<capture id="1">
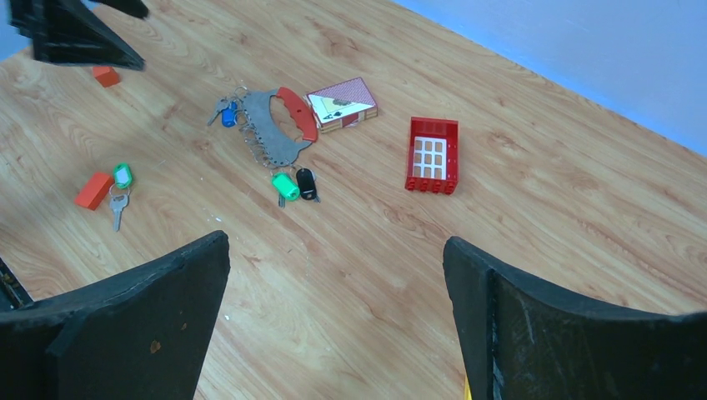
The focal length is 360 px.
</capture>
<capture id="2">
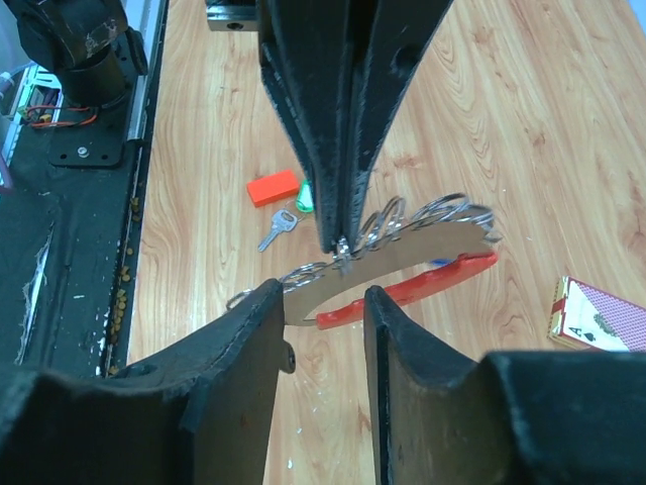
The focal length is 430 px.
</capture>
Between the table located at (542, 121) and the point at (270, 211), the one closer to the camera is the point at (270, 211).
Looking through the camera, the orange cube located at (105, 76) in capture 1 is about 56 centimetres away.
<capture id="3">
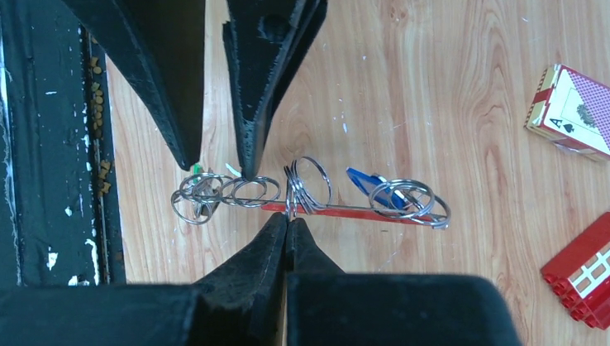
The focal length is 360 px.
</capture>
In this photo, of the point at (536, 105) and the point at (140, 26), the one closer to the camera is the point at (140, 26).
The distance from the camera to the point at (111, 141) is 32 centimetres.
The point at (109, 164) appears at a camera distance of 32 centimetres.
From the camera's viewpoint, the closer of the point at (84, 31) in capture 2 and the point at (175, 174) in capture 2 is the point at (84, 31) in capture 2.
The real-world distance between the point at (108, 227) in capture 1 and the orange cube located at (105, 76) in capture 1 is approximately 26 centimetres.
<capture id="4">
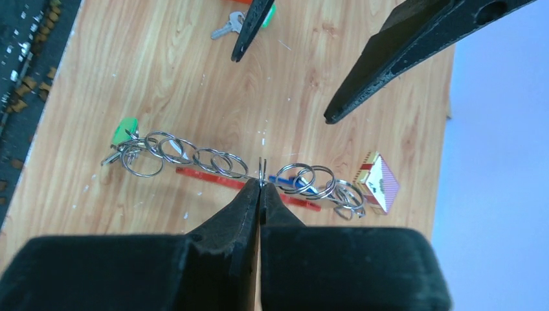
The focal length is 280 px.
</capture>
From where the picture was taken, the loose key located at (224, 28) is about 31 centimetres away.
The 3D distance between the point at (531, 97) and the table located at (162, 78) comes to 69 centimetres.
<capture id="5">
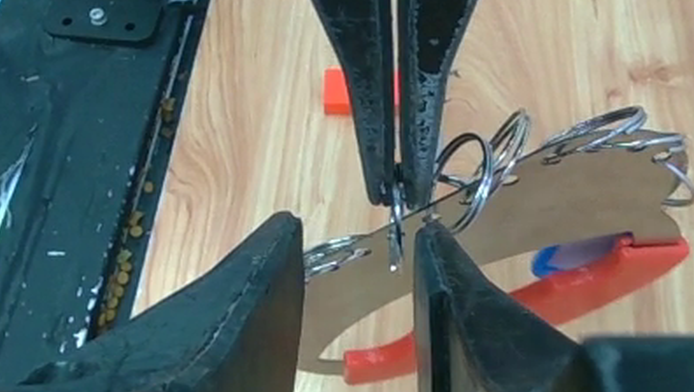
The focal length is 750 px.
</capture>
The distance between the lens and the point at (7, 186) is 43 centimetres.
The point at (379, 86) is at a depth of 13 centimetres.
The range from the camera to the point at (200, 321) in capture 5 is 9 centimetres.
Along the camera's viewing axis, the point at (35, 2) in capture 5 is 49 centimetres out.
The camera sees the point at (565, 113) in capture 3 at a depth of 34 centimetres.
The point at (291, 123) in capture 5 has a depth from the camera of 44 centimetres.
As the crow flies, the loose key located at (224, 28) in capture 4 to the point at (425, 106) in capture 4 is 48 centimetres.
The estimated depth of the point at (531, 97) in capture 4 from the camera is 55 centimetres.
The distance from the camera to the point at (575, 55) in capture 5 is 46 centimetres.
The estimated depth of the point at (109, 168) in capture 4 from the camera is 25 centimetres.
